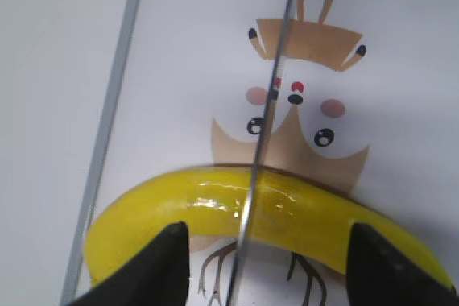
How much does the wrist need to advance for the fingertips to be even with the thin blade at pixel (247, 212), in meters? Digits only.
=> 0.06
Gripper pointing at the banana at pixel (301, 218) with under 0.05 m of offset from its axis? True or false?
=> True
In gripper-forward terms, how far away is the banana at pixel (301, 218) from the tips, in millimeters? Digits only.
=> 61
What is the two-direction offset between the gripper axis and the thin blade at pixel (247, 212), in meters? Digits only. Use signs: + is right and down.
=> (-0.01, 0.02)
